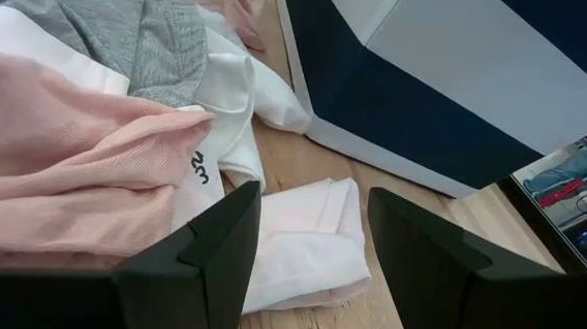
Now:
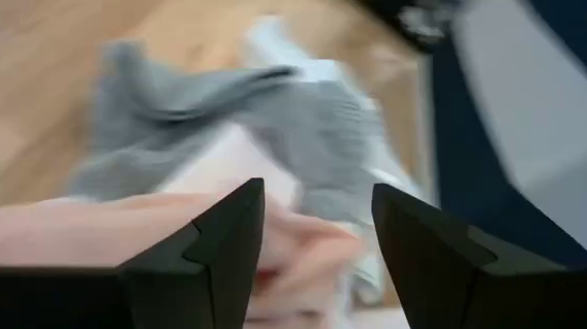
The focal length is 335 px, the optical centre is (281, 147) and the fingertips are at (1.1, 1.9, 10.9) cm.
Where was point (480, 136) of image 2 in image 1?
[332, 18]
